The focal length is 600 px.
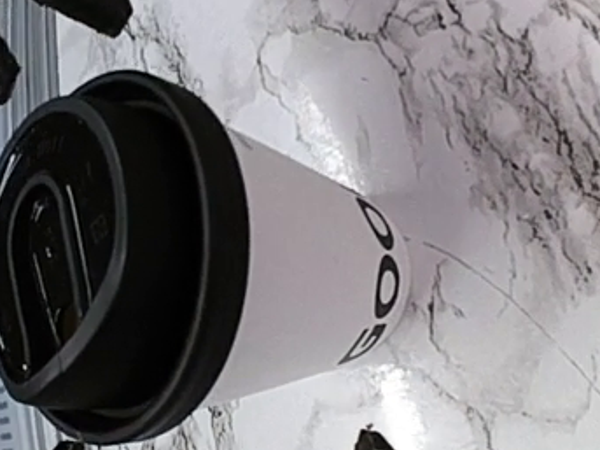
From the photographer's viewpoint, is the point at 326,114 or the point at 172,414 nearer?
the point at 172,414

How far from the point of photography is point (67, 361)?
0.103 meters

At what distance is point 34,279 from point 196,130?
0.053m

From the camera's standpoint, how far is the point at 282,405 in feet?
0.754

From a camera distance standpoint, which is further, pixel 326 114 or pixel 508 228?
pixel 326 114

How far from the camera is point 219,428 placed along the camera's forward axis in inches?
9.71

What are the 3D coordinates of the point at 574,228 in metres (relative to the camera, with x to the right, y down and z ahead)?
(0.085, 0.003, 0.175)

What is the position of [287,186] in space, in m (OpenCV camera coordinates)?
(-0.003, -0.009, 0.137)

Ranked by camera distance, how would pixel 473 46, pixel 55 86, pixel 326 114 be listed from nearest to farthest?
pixel 473 46, pixel 326 114, pixel 55 86

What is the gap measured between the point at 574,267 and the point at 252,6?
0.590ft

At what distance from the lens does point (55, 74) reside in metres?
0.369

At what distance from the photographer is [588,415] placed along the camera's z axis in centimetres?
16.5

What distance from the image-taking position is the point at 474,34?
20.0 cm

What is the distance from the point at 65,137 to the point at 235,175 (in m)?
0.040

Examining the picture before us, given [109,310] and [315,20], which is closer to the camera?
[109,310]

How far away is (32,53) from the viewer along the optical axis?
1.292 ft

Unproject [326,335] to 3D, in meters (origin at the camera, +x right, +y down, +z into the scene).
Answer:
(0.007, 0.028, 0.153)

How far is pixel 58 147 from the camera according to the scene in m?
0.124

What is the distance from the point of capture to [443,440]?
0.191 m

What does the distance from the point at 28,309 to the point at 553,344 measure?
5.86 inches

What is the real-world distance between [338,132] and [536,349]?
10.9 centimetres

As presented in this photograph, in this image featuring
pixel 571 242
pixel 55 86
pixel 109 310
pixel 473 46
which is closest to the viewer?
pixel 109 310
